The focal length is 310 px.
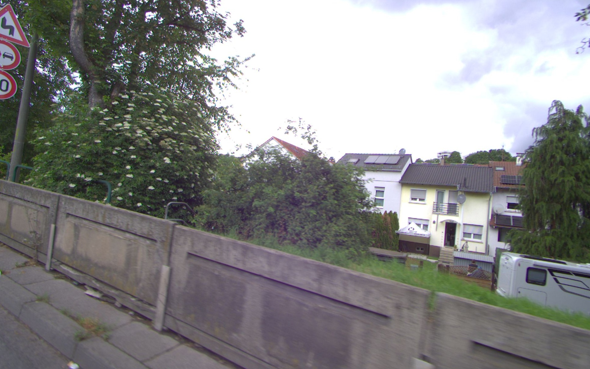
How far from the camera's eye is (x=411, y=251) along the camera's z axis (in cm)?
3049

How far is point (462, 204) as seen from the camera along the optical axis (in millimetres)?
27539

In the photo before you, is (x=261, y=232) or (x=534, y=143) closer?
(x=261, y=232)

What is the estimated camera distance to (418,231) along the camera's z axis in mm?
27939

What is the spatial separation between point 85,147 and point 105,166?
0.65 metres

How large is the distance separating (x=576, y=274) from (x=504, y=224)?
16.4 m

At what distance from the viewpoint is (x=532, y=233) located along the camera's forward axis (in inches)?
598

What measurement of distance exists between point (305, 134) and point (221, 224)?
3.04 meters

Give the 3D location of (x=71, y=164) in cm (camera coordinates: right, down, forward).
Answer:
(-584, -49, 819)

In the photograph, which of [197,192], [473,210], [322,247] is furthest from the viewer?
[473,210]

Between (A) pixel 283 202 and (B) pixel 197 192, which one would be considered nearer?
(A) pixel 283 202

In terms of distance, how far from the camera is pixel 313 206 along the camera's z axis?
654 cm

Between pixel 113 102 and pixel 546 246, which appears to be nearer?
pixel 113 102

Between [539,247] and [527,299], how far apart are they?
15.3 feet

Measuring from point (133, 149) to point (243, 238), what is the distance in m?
3.86

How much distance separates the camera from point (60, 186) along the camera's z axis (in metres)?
8.08

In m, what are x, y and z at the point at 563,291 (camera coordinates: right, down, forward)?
(9.64, 3.70, 11.16)

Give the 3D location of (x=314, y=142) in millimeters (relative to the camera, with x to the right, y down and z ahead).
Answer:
(434, -893, 7020)

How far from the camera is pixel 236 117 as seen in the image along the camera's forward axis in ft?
55.1

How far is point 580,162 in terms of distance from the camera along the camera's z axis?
14544 mm

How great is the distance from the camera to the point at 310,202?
235 inches

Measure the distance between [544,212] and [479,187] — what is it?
13424mm

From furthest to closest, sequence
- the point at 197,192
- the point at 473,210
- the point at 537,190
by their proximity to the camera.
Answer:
the point at 473,210 > the point at 537,190 > the point at 197,192
